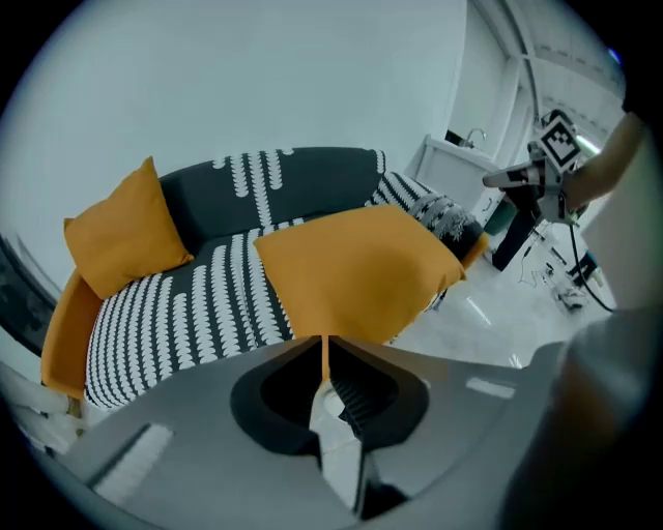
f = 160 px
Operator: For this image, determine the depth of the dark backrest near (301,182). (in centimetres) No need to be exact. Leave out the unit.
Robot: 60
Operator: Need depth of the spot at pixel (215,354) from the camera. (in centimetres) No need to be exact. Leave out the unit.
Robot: 28
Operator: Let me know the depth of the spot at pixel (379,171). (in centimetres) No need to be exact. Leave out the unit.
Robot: 71
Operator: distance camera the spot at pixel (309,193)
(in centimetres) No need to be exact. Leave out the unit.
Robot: 64
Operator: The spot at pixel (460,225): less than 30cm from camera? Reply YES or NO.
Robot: NO
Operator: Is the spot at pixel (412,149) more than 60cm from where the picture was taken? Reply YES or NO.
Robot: YES
